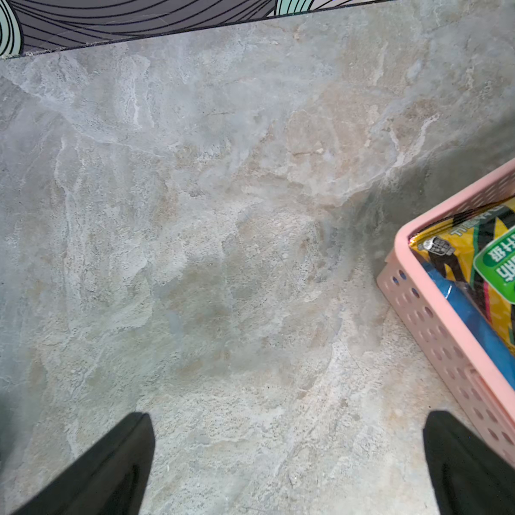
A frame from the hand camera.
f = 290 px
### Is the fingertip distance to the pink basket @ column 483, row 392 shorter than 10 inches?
Yes

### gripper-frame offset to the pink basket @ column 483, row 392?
Right 4.7 inches / down 2.3 inches / forward 2.5 inches

